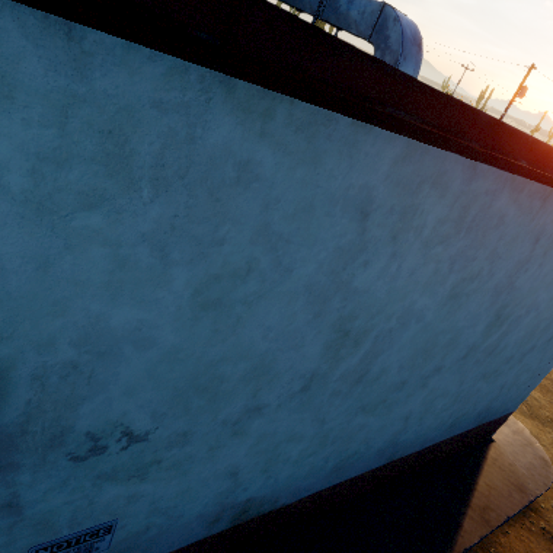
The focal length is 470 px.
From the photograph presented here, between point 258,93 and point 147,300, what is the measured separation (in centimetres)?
108

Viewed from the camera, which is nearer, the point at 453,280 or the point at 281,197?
the point at 281,197

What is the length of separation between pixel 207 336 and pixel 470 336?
3.39m

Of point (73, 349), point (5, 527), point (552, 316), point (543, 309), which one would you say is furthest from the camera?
point (552, 316)

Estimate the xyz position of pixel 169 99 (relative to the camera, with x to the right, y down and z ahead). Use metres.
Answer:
(-0.39, -0.65, 1.83)

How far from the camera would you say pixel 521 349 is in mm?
6302

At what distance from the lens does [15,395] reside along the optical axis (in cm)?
223

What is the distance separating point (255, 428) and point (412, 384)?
2062 mm

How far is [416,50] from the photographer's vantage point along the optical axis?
18.1 ft

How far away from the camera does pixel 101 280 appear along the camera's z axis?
6.95 ft

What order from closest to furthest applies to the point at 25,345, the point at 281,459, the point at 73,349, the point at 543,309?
the point at 25,345 < the point at 73,349 < the point at 281,459 < the point at 543,309

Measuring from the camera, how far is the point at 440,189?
3.06 metres

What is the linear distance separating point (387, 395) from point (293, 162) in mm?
3152

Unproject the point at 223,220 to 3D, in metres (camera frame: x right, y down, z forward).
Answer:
(-0.25, -0.26, 2.28)

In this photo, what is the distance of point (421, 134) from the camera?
2.57 m

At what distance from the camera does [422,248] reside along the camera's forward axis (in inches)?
132

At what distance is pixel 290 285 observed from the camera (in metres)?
2.82

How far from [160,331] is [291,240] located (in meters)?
0.86

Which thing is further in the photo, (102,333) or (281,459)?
(281,459)

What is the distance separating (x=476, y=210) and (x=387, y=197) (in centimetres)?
103

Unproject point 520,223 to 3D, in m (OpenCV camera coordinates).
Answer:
(2.11, -0.45, 3.95)

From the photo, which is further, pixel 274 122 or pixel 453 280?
pixel 453 280

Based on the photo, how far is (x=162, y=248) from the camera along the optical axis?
219 centimetres
